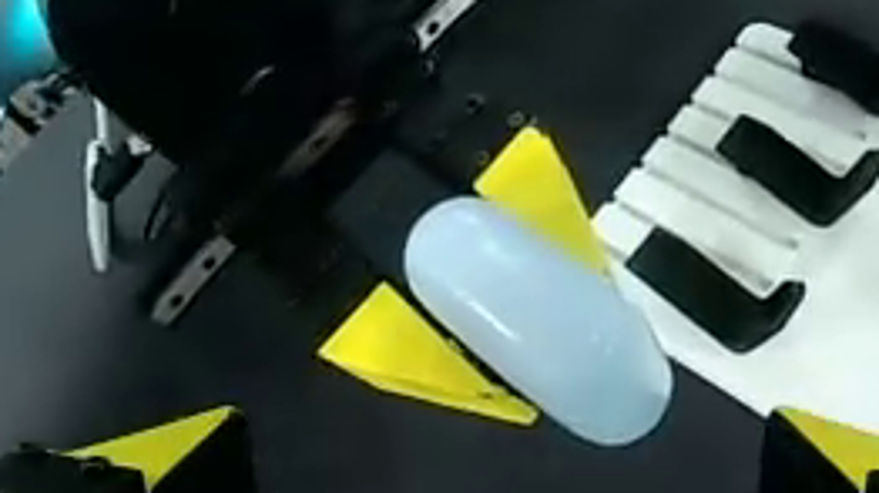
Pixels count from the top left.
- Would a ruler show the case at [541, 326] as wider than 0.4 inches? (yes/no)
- yes
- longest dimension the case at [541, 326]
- roughly 2.2 inches
